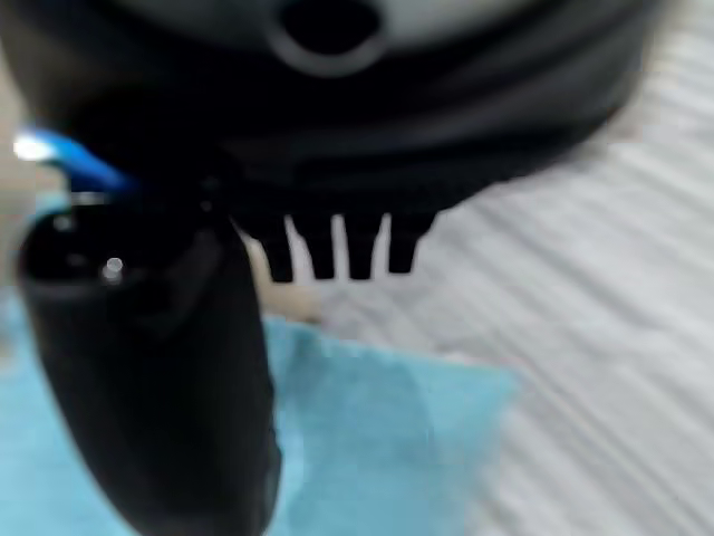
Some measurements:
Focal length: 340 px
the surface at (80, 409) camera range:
0.063 m
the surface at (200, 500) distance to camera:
0.080 m
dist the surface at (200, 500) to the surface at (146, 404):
0.034 m
